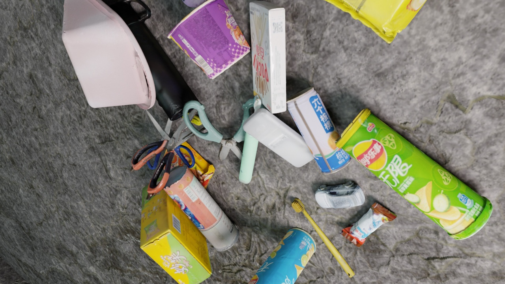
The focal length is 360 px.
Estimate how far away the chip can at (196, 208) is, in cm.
79.7
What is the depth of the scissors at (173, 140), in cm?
79.6
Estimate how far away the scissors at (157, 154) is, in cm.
74.9
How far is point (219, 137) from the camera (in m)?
0.669
